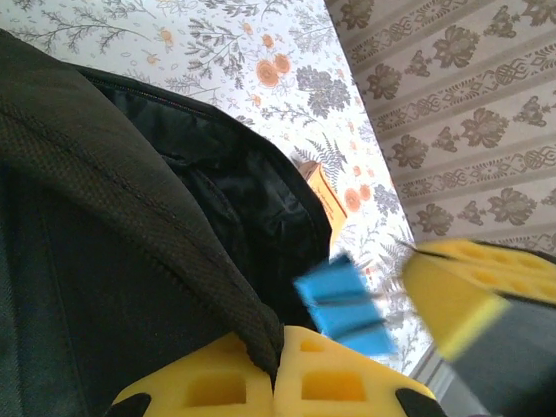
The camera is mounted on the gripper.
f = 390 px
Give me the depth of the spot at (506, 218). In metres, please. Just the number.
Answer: 0.676
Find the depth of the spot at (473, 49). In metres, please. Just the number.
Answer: 0.619
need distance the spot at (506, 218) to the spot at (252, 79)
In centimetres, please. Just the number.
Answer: 49.0
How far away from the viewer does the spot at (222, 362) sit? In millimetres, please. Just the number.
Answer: 74
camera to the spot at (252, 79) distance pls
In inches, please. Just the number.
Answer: 21.1
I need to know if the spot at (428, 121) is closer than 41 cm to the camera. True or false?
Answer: false
